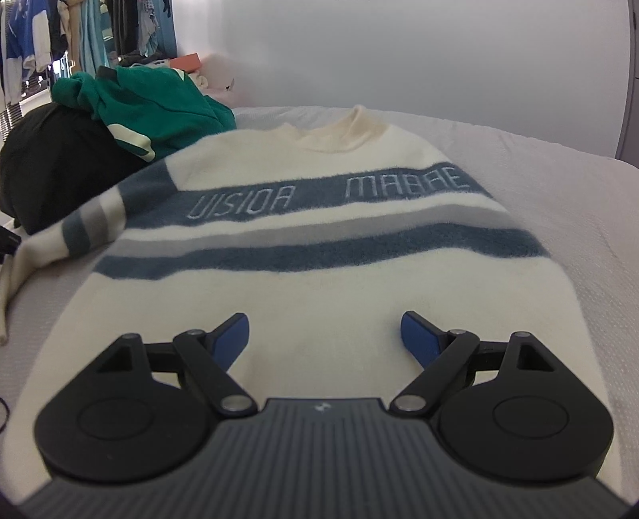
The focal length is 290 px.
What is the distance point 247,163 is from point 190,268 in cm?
21.7

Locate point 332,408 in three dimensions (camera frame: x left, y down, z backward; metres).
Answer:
(-0.002, 0.033, -0.056)

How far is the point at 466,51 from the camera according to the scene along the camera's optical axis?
118.6 cm

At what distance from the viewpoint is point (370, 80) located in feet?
4.90

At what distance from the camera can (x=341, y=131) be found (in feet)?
1.52

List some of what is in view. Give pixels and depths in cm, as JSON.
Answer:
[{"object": "bed", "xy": [559, 168], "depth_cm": 41.9}, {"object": "cream sweater", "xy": [319, 279], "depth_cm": 20.5}]

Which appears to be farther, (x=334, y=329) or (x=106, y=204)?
(x=106, y=204)

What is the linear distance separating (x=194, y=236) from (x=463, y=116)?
5.255 ft

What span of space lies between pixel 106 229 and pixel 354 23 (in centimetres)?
166.2

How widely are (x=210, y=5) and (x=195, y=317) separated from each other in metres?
2.27

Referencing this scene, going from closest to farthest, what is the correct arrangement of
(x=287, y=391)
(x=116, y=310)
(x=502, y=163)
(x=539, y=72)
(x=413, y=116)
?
(x=287, y=391)
(x=116, y=310)
(x=502, y=163)
(x=413, y=116)
(x=539, y=72)

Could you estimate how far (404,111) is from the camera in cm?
151.9

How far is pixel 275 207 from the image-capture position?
30.3 cm

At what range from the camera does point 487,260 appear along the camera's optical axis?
0.19 meters

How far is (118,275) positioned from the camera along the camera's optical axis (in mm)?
236

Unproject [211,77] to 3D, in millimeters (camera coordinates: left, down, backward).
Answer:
(812, -1232, -1779)

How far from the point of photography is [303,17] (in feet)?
4.53

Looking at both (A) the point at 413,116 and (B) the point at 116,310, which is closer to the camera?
(B) the point at 116,310
